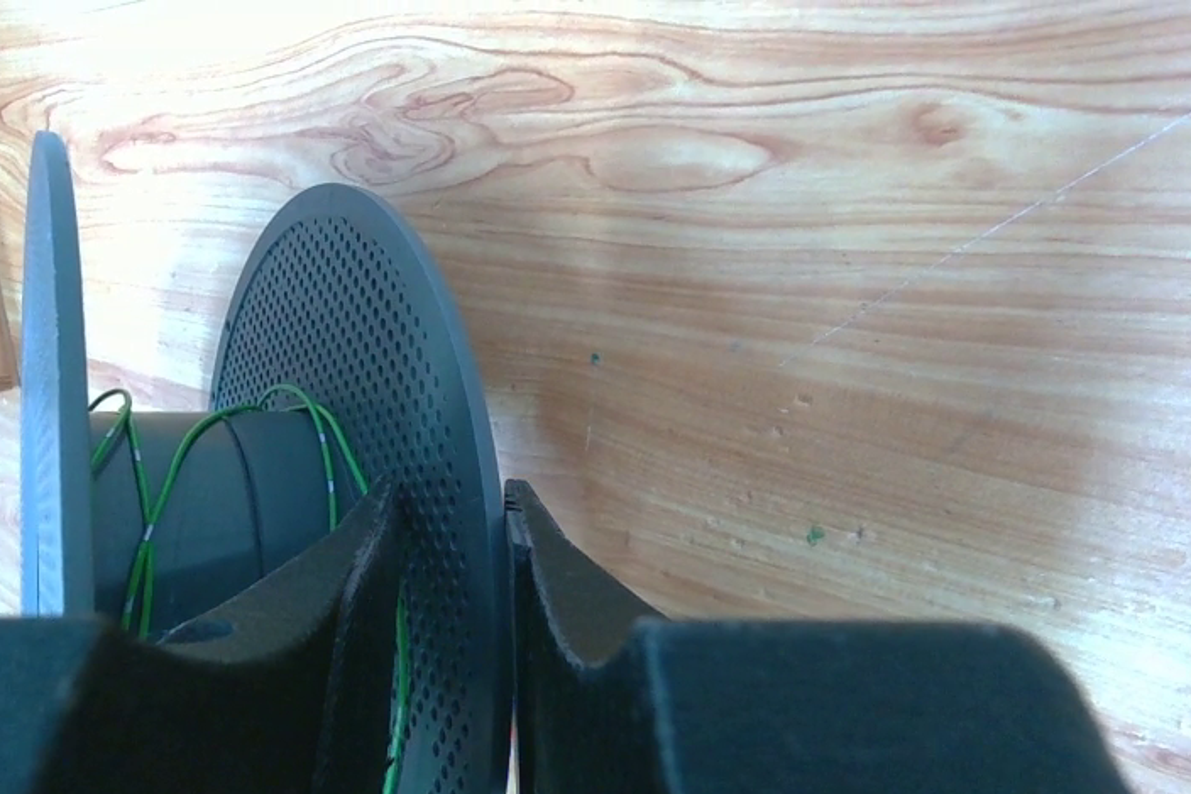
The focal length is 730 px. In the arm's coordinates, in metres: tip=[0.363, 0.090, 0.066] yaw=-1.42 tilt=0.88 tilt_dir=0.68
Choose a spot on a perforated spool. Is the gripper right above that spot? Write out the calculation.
Perforated spool: pixel (344, 329)
Going straight down, the gripper lands at: (460, 497)
Offset right in the picture ~ -0.040 m
Offset up in the picture ~ 0.032 m
Picture right, in the arm's axes = (cos(yaw), sin(yaw)) = (cos(-1.42), sin(-1.42)) = (0.150, -0.989)
Picture up, in the arm's axes = (-sin(yaw), cos(yaw)) = (0.989, 0.150)
Move = offset right * picture right + offset up * picture up = -0.040 * (0.150, -0.989) + 0.032 * (0.989, 0.150) = (0.026, 0.044) m
New position = tip + move = (0.363, 0.090) + (0.026, 0.044) = (0.389, 0.134) m
Distance to move = sqrt(0.026**2 + 0.044**2) = 0.051 m
Lined up (within 0.02 m)? 0.051 >= 0.02, so no
